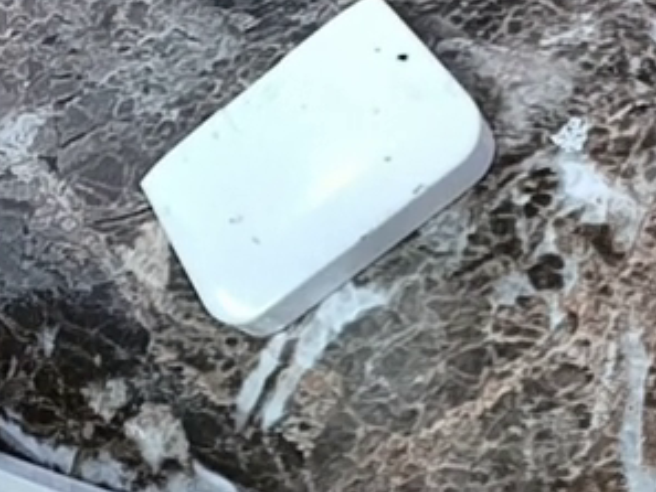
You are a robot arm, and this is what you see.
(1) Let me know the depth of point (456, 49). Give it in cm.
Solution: 12.8 cm
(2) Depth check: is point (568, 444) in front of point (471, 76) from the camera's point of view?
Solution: yep
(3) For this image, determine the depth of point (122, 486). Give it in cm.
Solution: 13.1 cm
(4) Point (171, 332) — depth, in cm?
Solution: 13.5 cm
